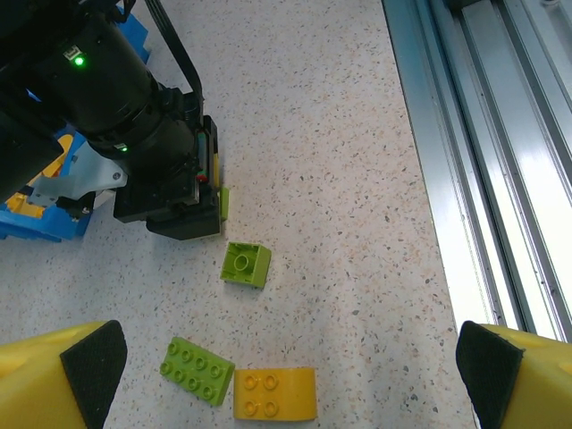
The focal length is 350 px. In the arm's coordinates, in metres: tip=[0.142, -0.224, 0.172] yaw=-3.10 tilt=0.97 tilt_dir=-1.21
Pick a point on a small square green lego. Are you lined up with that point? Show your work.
Small square green lego: pixel (246, 264)
Spot straight below the gripper: (398, 360)
Gap right in the image ≈ -0.105 m
Gap up in the image ≈ 0.070 m
Image right, in the arm's axes = (cos(yaw), sin(yaw)) = (cos(-3.10), sin(-3.10)) = (-0.999, -0.042)
Image up, in the arm's axes = (-sin(yaw), cos(yaw)) = (0.042, -0.999)
Move = gap right × image right + gap up × image up = -0.105 × (-0.999, -0.042) + 0.070 × (0.042, -0.999) = (0.108, -0.066) m
New position = tip + move = (0.142, -0.224) + (0.108, -0.066) = (0.250, -0.290) m
Distance to move = √(0.108² + (-0.066)²) = 0.127 m
Lined up (within 0.02 m)? 0.127 ≥ 0.02, so no
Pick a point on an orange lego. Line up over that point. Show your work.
Orange lego: pixel (274, 393)
Spot straight below the gripper: (398, 360)
Gap right in the image ≈ -0.080 m
Gap up in the image ≈ -0.021 m
Image right, in the arm's axes = (cos(yaw), sin(yaw)) = (cos(-3.10), sin(-3.10)) = (-0.999, -0.042)
Image up, in the arm's axes = (-sin(yaw), cos(yaw)) = (0.042, -0.999)
Move = gap right × image right + gap up × image up = -0.080 × (-0.999, -0.042) + (-0.021) × (0.042, -0.999) = (0.079, 0.024) m
New position = tip + move = (0.142, -0.224) + (0.079, 0.024) = (0.221, -0.200) m
Distance to move = √(0.079² + 0.024²) = 0.083 m
Lined up before moving (within 0.02 m)? 0.083 ≥ 0.02, so no
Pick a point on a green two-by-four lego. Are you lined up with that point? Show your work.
Green two-by-four lego: pixel (197, 370)
Spot straight below the gripper: (398, 360)
Gap right in the image ≈ -0.154 m
Gap up in the image ≈ -0.007 m
Image right, in the arm's axes = (cos(yaw), sin(yaw)) = (cos(-3.10), sin(-3.10)) = (-0.999, -0.042)
Image up, in the arm's axes = (-sin(yaw), cos(yaw)) = (0.042, -0.999)
Move = gap right × image right + gap up × image up = -0.154 × (-0.999, -0.042) + (-0.007) × (0.042, -0.999) = (0.154, 0.013) m
New position = tip + move = (0.142, -0.224) + (0.154, 0.013) = (0.296, -0.211) m
Distance to move = √(0.154² + 0.013²) = 0.155 m
Lined up (within 0.02 m)? 0.155 ≥ 0.02, so no
